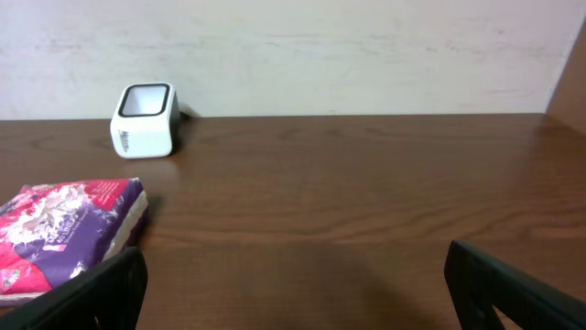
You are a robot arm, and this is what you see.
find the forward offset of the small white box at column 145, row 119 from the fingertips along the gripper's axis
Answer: 36.2 cm
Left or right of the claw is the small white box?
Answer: left
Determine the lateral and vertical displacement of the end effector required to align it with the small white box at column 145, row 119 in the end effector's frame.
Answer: left by 22.2 cm and down by 5.4 cm
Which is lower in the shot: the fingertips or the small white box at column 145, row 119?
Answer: the fingertips
